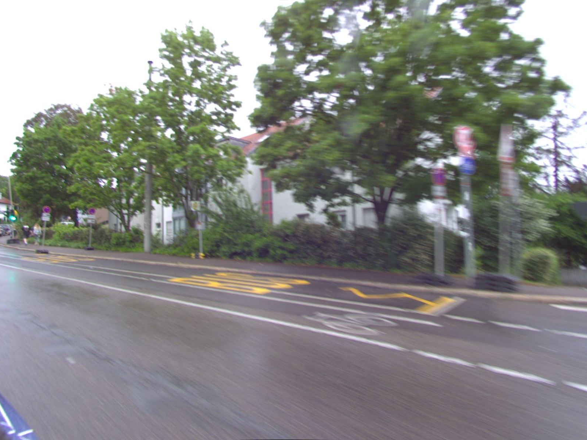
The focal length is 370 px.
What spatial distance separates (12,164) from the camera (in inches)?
1261

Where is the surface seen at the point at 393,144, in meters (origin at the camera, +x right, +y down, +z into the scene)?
(3.05, -2.24, 11.21)

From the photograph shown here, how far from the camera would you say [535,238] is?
13254mm

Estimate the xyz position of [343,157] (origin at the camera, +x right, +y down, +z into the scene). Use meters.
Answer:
(1.26, -1.54, 9.29)

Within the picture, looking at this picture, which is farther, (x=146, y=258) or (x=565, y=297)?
(x=146, y=258)

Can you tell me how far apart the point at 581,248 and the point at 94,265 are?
30.4 metres

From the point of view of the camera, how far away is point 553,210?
12532 mm

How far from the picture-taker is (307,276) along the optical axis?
10.2 meters

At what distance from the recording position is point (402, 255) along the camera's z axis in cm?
1139

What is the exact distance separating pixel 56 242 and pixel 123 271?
2009cm

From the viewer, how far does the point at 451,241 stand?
11.4 metres

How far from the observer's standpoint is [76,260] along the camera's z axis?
17.3 m

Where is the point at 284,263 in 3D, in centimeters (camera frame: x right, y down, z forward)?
(-33, 155, 1340)

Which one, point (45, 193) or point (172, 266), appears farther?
point (45, 193)

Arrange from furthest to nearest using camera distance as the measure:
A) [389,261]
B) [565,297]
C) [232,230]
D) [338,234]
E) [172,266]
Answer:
[232,230], [172,266], [338,234], [389,261], [565,297]

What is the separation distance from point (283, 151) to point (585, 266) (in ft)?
85.9

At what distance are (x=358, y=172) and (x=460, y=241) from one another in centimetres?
612

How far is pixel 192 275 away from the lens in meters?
11.2

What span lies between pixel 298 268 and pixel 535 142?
296 inches

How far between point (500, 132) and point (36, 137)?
119 feet

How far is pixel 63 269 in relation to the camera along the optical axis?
13.3m

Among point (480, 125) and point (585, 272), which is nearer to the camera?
point (480, 125)

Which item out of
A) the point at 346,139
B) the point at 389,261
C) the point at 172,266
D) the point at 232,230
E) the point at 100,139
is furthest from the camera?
the point at 100,139
